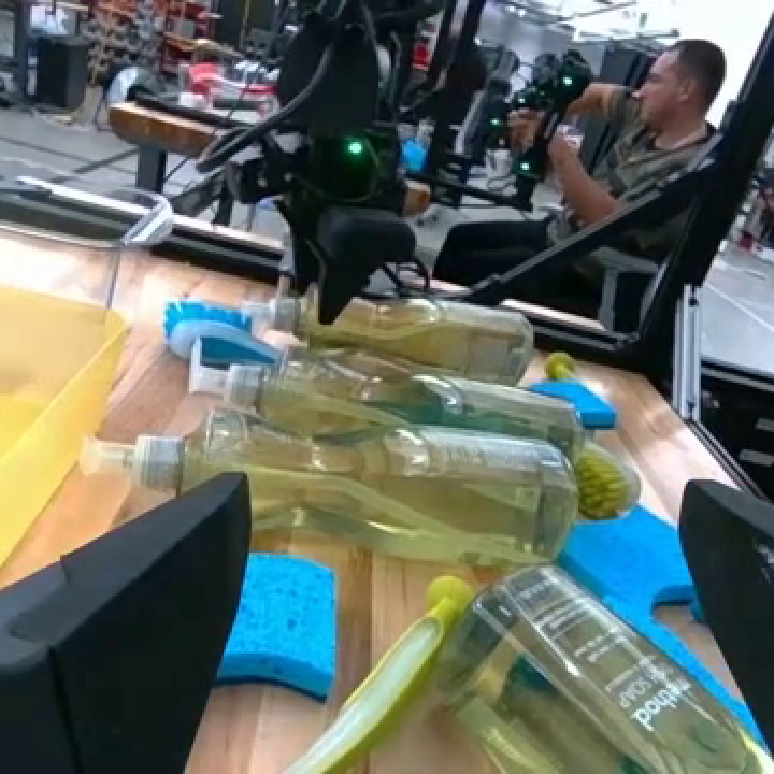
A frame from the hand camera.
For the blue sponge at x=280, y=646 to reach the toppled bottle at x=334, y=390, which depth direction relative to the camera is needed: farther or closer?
farther
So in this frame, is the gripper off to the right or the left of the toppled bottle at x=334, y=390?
right
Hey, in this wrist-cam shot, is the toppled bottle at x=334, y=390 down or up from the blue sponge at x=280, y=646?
up
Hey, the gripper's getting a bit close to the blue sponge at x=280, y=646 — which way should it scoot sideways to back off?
right
